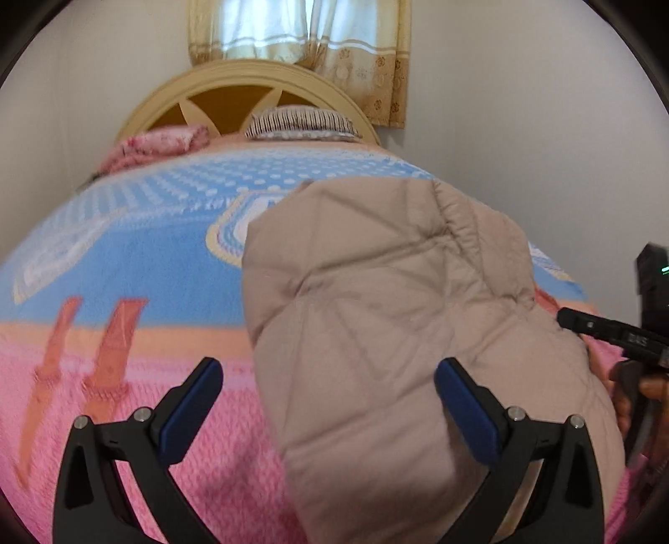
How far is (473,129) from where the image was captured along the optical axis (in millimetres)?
1308

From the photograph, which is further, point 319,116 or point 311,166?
point 319,116

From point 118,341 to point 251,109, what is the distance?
1596mm

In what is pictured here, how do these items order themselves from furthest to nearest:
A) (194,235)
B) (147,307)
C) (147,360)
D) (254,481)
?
(194,235), (147,307), (147,360), (254,481)

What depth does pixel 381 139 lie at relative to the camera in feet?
5.30

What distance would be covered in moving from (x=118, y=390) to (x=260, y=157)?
0.89 metres

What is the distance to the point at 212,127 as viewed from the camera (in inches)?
49.90

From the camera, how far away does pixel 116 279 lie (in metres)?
0.29

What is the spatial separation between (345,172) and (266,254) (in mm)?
657

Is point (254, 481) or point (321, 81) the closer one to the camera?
point (254, 481)

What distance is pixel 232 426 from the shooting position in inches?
5.58

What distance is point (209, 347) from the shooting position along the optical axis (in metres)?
0.19

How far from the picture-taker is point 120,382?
0.496ft

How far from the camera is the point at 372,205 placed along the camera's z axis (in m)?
0.17

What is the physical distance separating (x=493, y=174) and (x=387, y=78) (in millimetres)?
937

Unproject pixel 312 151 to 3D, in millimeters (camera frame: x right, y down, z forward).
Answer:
(-64, -550, 952)

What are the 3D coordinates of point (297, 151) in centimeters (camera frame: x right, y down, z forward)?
(-12.4, -54.9, 94.5)

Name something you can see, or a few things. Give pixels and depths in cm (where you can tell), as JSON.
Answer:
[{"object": "cream arched headboard", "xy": [247, 80], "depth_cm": 112.9}, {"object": "folded pink floral cloth", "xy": [159, 144], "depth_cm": 85.3}, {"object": "beige quilted puffer jacket", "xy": [397, 301]}, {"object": "striped pillow", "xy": [301, 121], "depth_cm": 118.6}]
